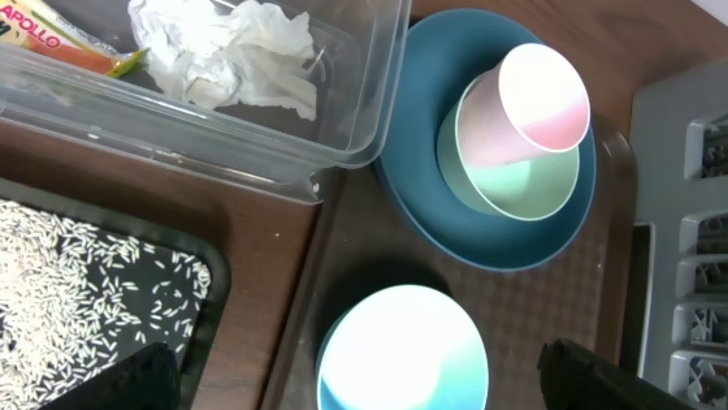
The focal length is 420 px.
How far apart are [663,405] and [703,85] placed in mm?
462

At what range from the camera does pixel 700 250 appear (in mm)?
357

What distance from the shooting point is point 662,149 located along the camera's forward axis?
419mm

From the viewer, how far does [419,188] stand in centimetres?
33.7

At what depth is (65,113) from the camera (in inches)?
9.43

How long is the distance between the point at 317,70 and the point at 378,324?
0.188 meters

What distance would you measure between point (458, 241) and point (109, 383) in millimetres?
277

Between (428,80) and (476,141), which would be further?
(428,80)

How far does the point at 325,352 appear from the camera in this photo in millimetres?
264

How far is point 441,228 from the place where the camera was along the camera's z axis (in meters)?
0.333

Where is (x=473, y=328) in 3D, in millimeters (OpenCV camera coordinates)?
(76, 85, 290)

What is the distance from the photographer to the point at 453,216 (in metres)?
0.344

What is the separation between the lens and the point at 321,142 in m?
0.302

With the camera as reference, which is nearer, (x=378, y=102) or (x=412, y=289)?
(x=378, y=102)

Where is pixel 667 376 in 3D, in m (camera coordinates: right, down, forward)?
(0.248, 0.141, 0.343)

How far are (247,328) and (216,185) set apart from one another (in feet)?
0.321

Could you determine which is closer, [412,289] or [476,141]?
[412,289]
